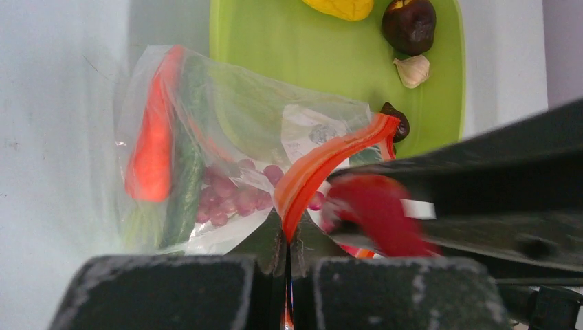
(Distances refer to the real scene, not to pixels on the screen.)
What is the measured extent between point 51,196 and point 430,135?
48.3cm

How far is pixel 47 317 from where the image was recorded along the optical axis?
28.2 cm

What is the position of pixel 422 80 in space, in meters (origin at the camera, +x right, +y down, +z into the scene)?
(0.198, -0.130, 0.453)

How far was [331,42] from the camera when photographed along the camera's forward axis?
0.423 m

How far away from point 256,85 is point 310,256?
0.322 metres

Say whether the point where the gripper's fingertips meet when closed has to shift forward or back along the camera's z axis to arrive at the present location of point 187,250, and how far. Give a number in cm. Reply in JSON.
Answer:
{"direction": "forward", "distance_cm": 17.9}

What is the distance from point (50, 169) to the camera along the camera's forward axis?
0.285 metres

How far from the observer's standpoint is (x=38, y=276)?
0.279 metres

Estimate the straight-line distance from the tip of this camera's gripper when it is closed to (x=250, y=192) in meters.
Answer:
0.200

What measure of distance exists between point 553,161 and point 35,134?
1.277ft

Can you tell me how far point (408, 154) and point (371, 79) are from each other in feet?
0.423

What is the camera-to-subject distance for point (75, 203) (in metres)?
0.293

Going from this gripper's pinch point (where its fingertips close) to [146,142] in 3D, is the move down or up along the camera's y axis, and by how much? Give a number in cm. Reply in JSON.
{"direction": "up", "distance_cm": 4.1}

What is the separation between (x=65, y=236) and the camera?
0.289 meters

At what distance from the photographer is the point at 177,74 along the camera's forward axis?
0.322 m

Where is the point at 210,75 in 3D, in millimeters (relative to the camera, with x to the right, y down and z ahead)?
(-95, -104, 339)

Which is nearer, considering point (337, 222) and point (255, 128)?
point (337, 222)

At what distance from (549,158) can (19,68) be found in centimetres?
40.5

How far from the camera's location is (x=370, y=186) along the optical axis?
0.129 metres

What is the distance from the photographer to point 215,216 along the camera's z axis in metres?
0.337

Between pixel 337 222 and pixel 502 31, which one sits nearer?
pixel 337 222

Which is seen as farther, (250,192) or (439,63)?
(439,63)

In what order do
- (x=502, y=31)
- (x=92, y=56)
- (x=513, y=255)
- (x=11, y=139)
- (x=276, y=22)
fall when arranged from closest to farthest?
(x=513, y=255)
(x=11, y=139)
(x=92, y=56)
(x=276, y=22)
(x=502, y=31)

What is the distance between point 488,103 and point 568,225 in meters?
0.565

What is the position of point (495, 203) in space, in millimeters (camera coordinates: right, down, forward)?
(88, 16, 128)

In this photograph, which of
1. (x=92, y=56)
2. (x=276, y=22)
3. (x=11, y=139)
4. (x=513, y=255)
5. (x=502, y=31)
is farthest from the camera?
(x=502, y=31)

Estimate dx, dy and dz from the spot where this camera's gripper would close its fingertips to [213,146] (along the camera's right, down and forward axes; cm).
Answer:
(-8.9, -4.0, 18.5)
